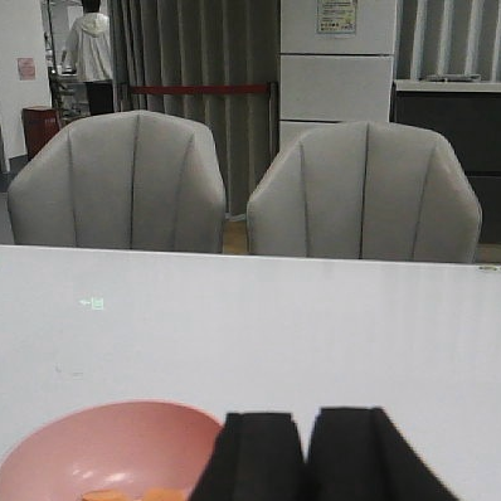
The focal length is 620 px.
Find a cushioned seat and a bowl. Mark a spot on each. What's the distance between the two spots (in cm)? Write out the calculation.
Cushioned seat: pixel (122, 181), depth ≈ 142.6 cm
Bowl: pixel (131, 447), depth ≈ 41.5 cm
Gap across the image ≈ 44.8 cm
Depth gap = 142.6 − 41.5 = 101.1 cm
Total distance = √(gap across the image² + depth gap²) = √(44.8² + 101.1²) = 110.6 cm
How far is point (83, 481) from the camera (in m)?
0.40
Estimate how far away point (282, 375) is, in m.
0.58
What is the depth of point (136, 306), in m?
0.74
